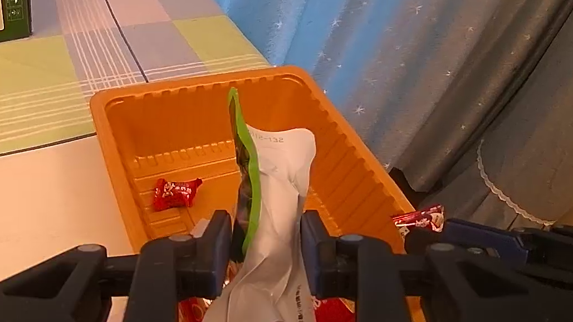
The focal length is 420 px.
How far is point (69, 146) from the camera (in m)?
0.359
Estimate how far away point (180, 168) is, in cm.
37.6
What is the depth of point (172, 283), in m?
0.079
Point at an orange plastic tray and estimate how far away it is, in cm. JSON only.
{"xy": [169, 129], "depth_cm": 37.3}
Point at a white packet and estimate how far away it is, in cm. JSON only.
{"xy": [268, 297], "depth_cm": 13.5}
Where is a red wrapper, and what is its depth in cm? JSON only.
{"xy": [172, 194], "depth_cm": 33.4}
